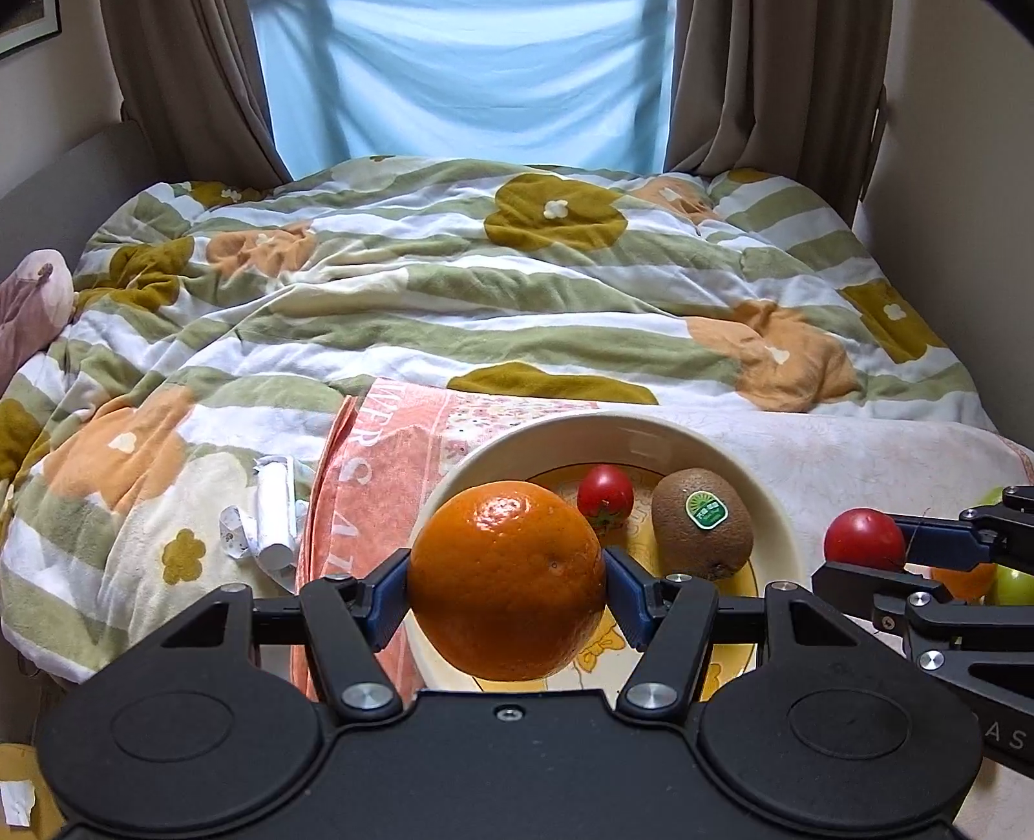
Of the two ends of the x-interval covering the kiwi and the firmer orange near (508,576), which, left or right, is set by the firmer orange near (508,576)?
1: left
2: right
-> 1
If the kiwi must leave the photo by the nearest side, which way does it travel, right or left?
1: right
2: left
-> 1
